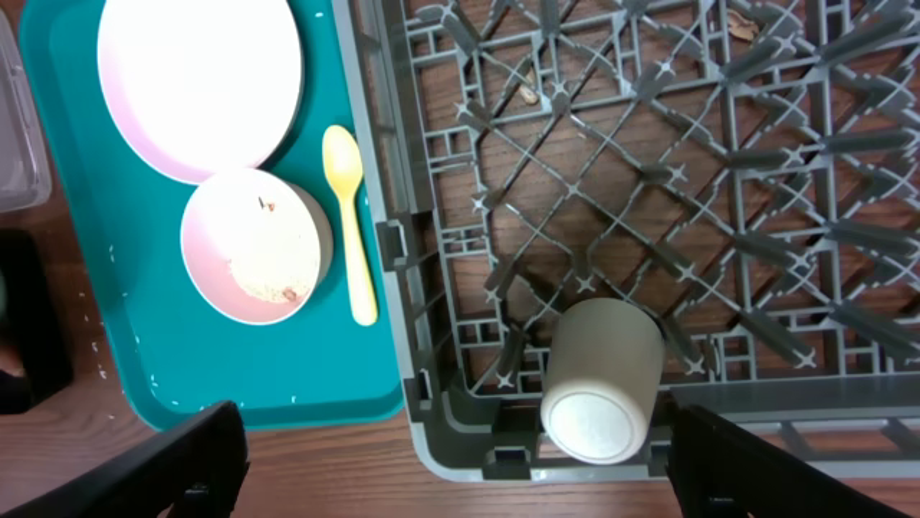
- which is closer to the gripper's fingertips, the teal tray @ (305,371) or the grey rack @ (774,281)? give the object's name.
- The grey rack
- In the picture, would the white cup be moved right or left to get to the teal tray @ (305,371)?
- Left
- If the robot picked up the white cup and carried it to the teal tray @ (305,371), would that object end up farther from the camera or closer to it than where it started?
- Farther
